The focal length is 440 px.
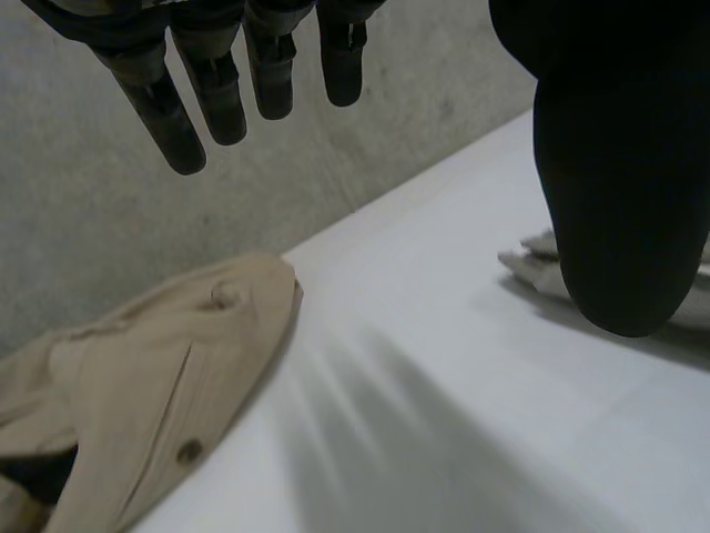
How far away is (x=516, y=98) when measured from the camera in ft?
2.462

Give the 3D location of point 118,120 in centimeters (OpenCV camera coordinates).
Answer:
(-31.2, -19.7, 56.7)

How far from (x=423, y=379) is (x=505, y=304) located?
7.3 centimetres

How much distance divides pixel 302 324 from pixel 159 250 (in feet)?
1.092

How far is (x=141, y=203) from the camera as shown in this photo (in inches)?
23.52

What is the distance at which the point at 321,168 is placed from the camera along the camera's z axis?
0.668 meters

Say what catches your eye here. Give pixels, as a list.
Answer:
- towel (533,261)

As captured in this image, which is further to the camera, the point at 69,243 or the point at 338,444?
the point at 69,243

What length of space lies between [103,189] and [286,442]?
48.5cm

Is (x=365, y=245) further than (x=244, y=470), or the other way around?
(x=365, y=245)

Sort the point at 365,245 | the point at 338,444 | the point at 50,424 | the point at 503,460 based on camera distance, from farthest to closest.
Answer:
1. the point at 365,245
2. the point at 50,424
3. the point at 338,444
4. the point at 503,460

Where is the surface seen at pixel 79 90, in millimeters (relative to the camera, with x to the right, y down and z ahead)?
(-351, -228, 547)

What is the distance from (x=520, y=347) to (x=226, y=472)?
0.610ft

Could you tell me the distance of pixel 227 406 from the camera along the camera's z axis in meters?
0.284

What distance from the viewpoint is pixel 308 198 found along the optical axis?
26.45 inches

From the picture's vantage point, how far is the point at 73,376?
0.268 m

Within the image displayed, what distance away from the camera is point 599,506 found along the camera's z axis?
15.0cm

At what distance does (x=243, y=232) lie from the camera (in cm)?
65.1
